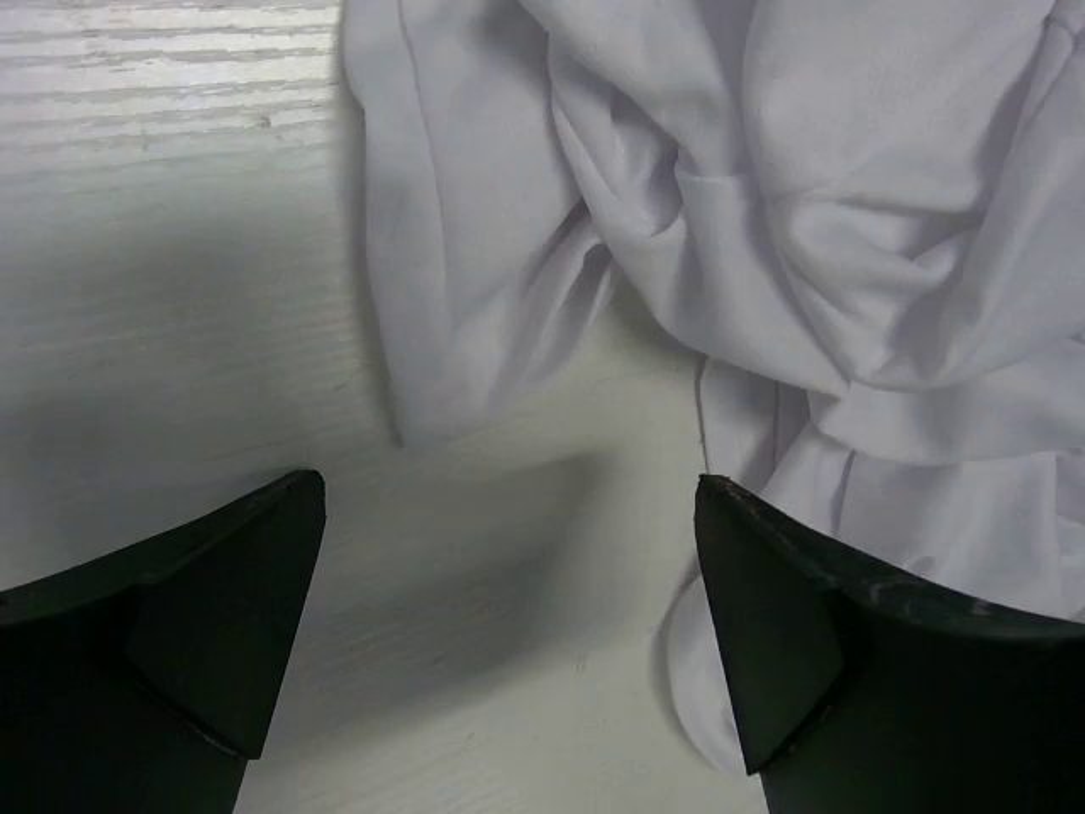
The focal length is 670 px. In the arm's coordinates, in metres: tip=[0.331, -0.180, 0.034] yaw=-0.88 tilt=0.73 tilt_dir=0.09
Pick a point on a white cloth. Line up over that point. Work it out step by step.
White cloth: at (834, 187)
Where the gripper would land: (473, 459)
Offset right in the picture ≈ 0.051 m
Offset up in the picture ≈ 0.064 m
Picture right, in the arm's axes = (cos(yaw), sin(yaw)) = (cos(-0.88), sin(-0.88)) = (0.637, -0.771)
Picture up, in the arm's axes = (-sin(yaw), cos(yaw)) = (0.771, 0.637)
Move = offset right * picture right + offset up * picture up = 0.051 * (0.637, -0.771) + 0.064 * (0.771, 0.637) = (0.082, 0.001) m
Target = tip + move = (0.331, -0.180) + (0.082, 0.001) = (0.413, -0.179) m
Distance to move = sqrt(0.082^2 + 0.001^2) = 0.082 m
Lined up already (within 0.02 m)? 0.082 >= 0.02, so no
